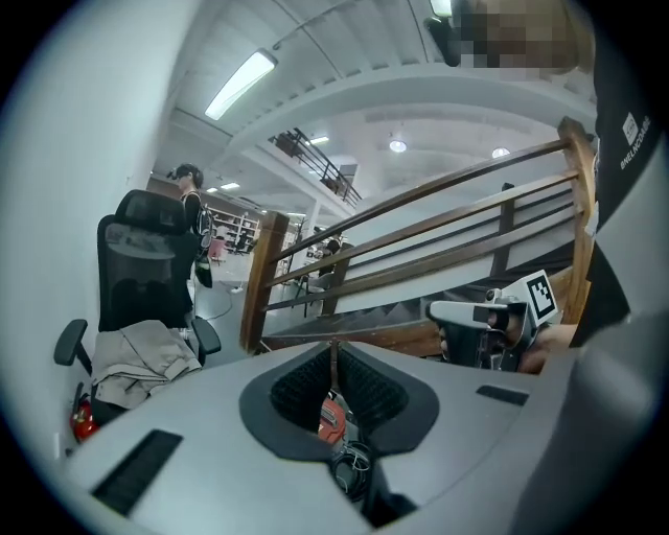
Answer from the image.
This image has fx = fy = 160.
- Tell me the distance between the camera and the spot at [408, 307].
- 172 cm
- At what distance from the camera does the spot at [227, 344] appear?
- 132 cm
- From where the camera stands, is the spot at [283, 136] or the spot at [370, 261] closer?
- the spot at [370, 261]
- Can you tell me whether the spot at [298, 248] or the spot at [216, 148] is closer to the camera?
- the spot at [298, 248]
